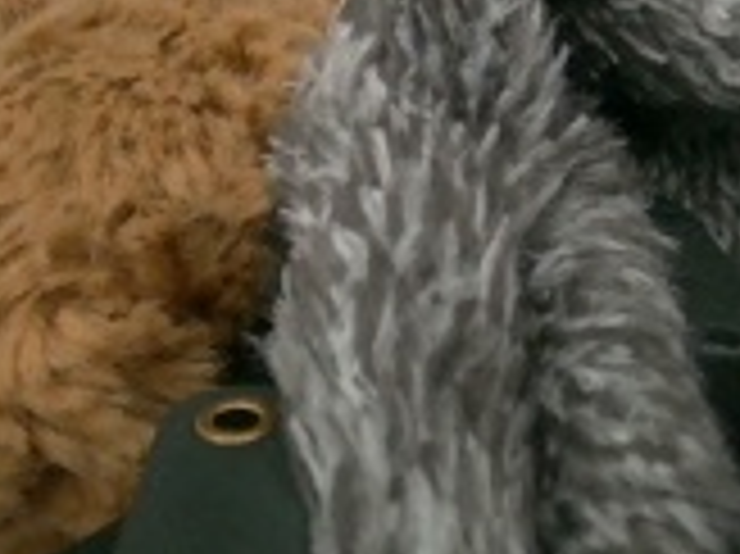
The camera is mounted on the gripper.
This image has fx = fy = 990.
Question: Is the grey furry cloth at column 528, row 261 further away from the camera than the bear at column 2, row 211?
Answer: No.

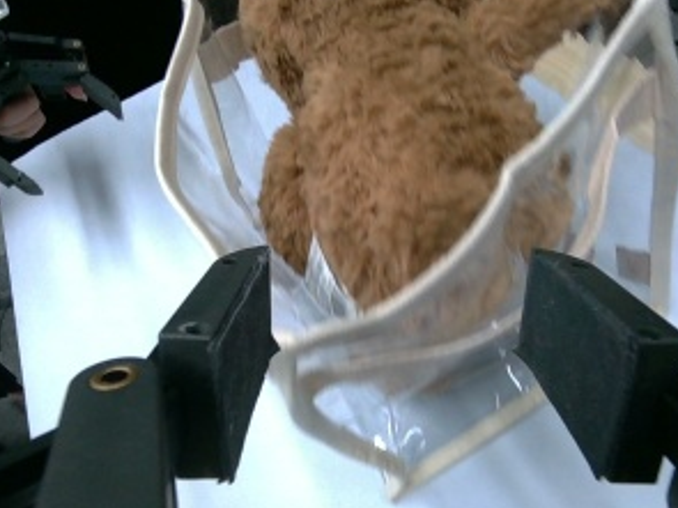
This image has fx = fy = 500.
Question: Is the surface at column 37, row 125 further away from the camera than the bear at column 403, row 120?
Answer: Yes.

